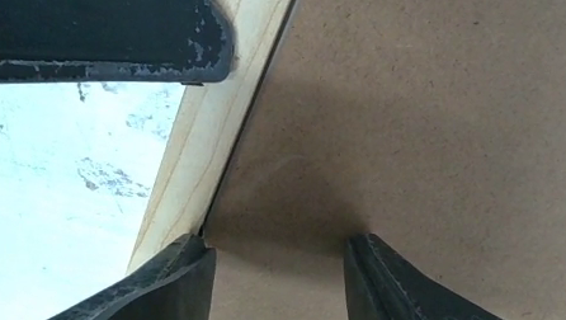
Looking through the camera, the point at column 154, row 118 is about 14.8 cm away.
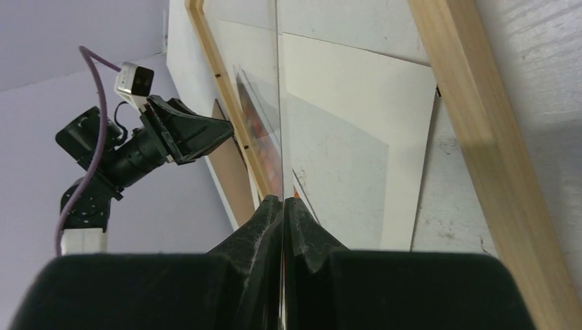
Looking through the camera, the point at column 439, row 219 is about 16.6 cm away.
